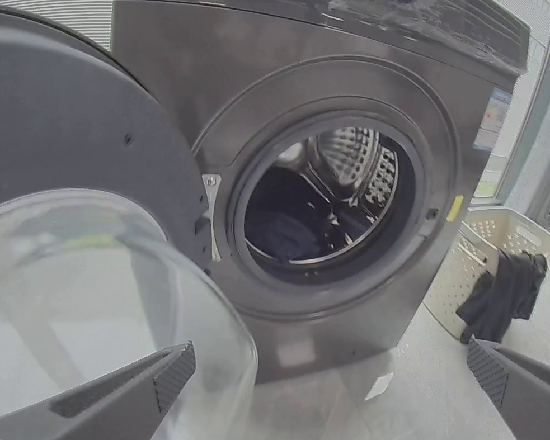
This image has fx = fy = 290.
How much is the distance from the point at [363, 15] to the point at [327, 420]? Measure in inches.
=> 29.4 inches
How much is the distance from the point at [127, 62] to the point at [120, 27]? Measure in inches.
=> 1.4 inches
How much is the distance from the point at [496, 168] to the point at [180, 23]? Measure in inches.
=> 84.4 inches
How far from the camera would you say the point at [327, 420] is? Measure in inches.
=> 22.7 inches
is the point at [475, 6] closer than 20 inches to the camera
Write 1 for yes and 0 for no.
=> 1
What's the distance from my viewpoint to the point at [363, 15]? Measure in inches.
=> 10.2 inches
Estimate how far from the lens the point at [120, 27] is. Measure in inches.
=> 9.0 inches
